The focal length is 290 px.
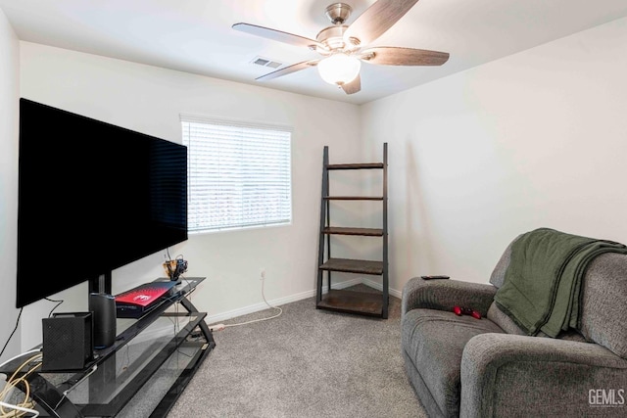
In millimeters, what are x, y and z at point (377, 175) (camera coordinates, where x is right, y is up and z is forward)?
(805, 418, 3664)

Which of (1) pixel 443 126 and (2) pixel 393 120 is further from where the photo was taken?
(2) pixel 393 120

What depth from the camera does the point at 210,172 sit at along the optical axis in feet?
9.25

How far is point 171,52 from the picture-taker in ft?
7.37

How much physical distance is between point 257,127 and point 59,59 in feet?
5.22

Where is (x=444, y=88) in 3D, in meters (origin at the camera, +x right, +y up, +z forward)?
(1.28, 1.18, 2.87)

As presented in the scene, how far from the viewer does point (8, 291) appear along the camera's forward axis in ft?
5.56

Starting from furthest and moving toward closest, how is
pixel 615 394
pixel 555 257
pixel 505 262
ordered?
pixel 505 262 → pixel 555 257 → pixel 615 394

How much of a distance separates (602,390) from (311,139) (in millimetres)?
2997

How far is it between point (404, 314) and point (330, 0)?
1.98m

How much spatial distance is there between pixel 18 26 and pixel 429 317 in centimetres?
317

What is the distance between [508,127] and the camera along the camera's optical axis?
7.90 ft

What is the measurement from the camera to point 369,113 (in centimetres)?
373

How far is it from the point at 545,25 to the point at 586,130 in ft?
2.48

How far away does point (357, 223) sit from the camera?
3832 mm

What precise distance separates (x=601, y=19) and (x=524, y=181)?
110 centimetres

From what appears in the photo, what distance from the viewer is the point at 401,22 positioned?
1.84m

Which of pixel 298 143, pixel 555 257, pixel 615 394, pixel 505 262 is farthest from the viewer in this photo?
pixel 298 143

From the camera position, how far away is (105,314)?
4.53 ft

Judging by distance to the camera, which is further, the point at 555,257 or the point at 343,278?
the point at 343,278

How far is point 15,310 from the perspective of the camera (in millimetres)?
1816

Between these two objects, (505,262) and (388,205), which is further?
(388,205)

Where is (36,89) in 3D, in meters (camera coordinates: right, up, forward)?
(-1.96, 0.85, 2.07)
